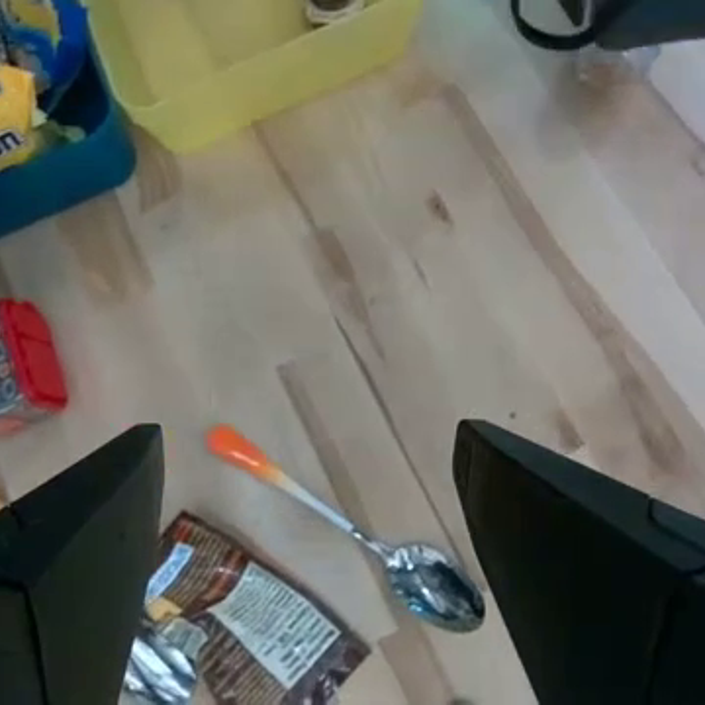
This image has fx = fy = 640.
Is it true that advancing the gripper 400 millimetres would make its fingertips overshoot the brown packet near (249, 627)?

yes

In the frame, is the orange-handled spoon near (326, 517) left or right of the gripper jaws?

right

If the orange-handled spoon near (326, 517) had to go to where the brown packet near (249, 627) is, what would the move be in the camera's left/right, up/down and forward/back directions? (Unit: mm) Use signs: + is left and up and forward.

(42, -55, -13)

